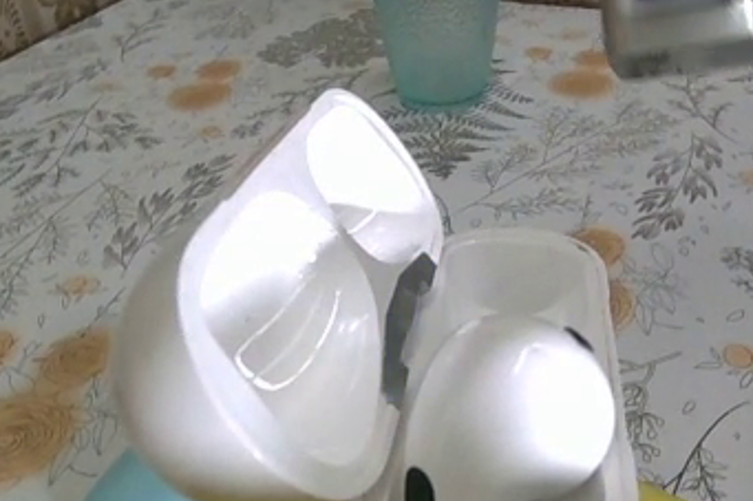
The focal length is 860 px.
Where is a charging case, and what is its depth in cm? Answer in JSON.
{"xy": [266, 334], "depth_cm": 6.3}
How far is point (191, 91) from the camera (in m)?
0.545
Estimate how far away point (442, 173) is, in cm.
45.0
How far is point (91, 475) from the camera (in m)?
0.287
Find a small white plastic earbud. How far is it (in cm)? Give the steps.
Pixel: (511, 411)
Endpoints: (405, 434), (612, 434)
Span in pixels = 612 - 405 = 207 px
Physical span ~ 1.6 cm
Distance from the camera = focal length * physical span / span in pixels = 860 * 1.6 / 207 = 6.6 cm
